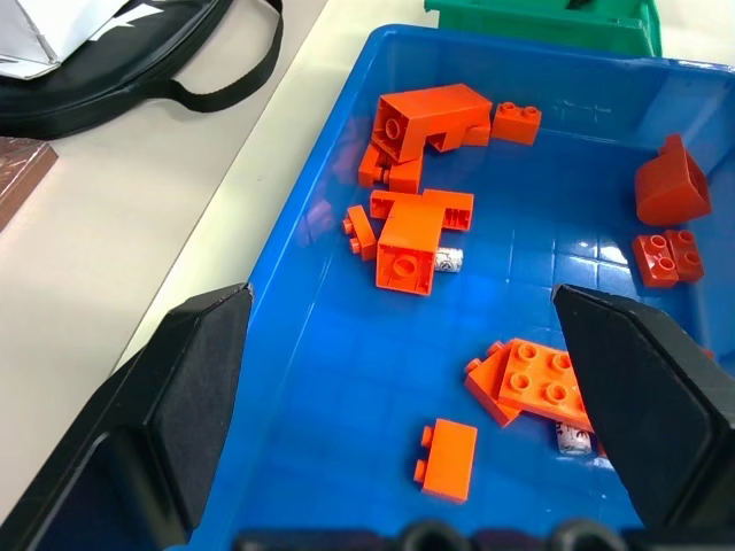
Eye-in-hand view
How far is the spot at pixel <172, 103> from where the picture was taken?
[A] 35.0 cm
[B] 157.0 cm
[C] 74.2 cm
A
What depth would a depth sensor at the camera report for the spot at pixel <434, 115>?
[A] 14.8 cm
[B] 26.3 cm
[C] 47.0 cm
B
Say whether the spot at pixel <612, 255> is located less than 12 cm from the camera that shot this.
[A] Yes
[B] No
B
